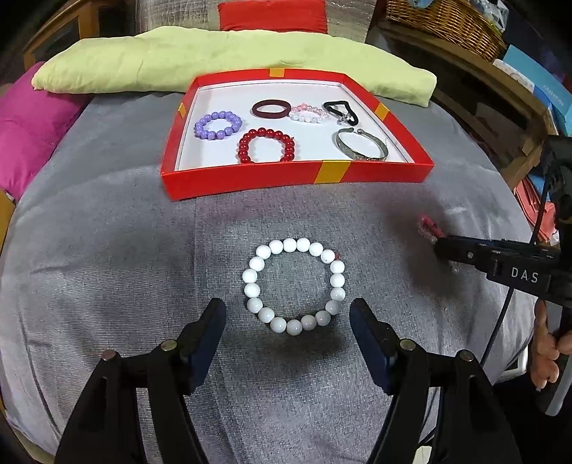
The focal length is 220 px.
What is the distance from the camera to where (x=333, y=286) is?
0.136 metres

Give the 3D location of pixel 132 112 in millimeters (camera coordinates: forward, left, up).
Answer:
(256, 251, 203)

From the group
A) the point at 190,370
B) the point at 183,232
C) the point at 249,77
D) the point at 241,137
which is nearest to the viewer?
the point at 190,370

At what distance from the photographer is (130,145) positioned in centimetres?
20.7

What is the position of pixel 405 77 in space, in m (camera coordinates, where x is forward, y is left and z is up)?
(0.346, -0.263, 0.351)

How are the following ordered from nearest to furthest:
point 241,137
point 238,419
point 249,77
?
point 238,419, point 241,137, point 249,77

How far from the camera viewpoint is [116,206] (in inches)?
6.19

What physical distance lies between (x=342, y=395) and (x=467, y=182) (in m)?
0.339

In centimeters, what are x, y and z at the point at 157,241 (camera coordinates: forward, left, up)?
(14.4, 9.6, -0.6)

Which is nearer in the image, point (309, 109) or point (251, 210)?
point (251, 210)

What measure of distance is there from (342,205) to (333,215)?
0.014 m

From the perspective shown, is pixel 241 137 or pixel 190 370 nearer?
pixel 190 370

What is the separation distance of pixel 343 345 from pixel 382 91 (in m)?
0.468

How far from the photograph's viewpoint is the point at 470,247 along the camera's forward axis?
127 millimetres

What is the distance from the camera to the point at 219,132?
8.08 inches

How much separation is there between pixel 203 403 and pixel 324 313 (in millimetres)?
94

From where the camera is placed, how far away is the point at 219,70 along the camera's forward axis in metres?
0.280

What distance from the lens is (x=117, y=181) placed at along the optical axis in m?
0.174

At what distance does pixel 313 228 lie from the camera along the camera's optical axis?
0.163 metres

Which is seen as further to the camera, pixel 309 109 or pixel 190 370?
pixel 309 109

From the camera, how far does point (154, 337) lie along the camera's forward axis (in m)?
0.107

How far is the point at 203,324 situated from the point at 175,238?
3.29 inches

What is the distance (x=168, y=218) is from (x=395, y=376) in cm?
17.6
